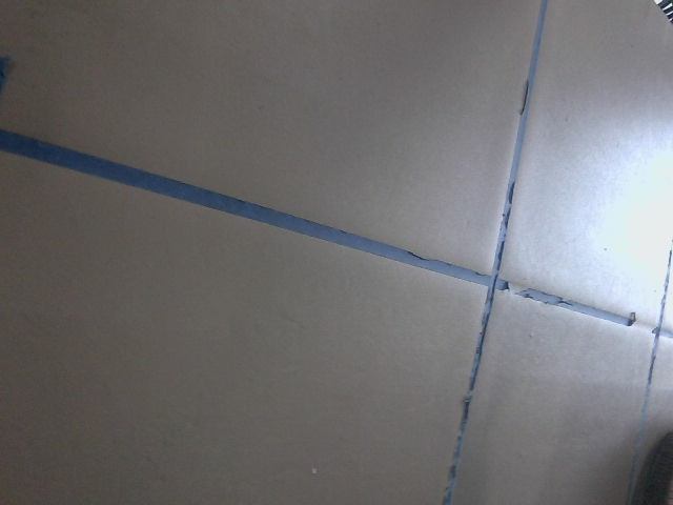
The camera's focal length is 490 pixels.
**Give the depth of the spot at pixel (416, 275) relative to the camera. Use cm. Answer in a sentence.**
The depth is 39.7 cm.

**Work out how far the spot at pixel (553, 301) is from the camera's viewpoint. Use cm. Answer in a sentence.**
That's 52.1 cm.

**How far into the scene is the spot at pixel (420, 24), counting from the camera (cm)? Answer in a sentence.**
The spot at pixel (420, 24) sits about 38.1 cm away.

**Which object lies further away from the lens, the spot at pixel (375, 306) or the spot at pixel (29, 265)? Answer in a sentence.**
The more distant is the spot at pixel (375, 306).

**Is the spot at pixel (621, 352) more distant from the camera than 100 cm?**
No

**How far back from the lens is the spot at pixel (437, 87) (cm)? Tell me briefly.**
39.7 cm from the camera.

**What's the as-the-crow-flies distance from the spot at pixel (416, 275) to the spot at pixel (621, 352) (cm)? Answer in a sentence.**
I'd say 39.2 cm.

**Can you measure the spot at pixel (29, 265) to the spot at pixel (553, 301) (cm)? Tell me briefly.**
Around 47.6 cm, point to point.

